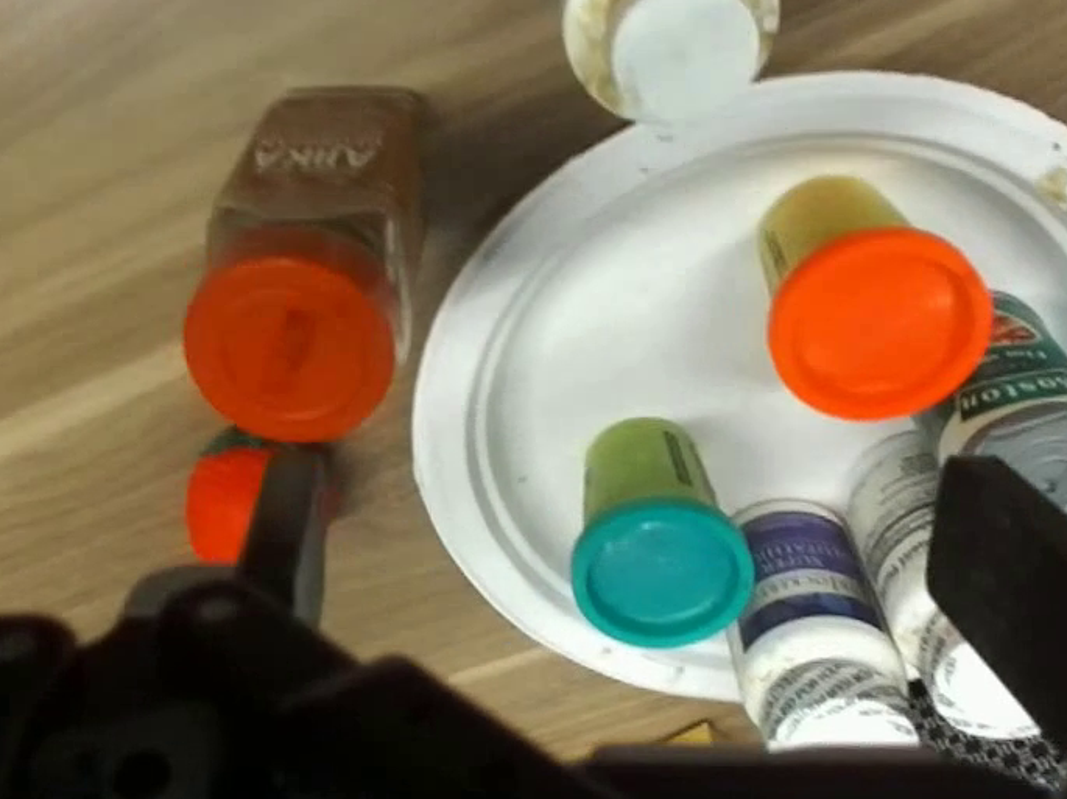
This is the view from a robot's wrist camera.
Is the right half of the image free of the cap at (885, 301)?
No
Suppose a robot must pull the cap at (885, 301), not push it, so it lines up with the image centre. Which side of the cap at (885, 301) should the gripper hold, right or left?
Left
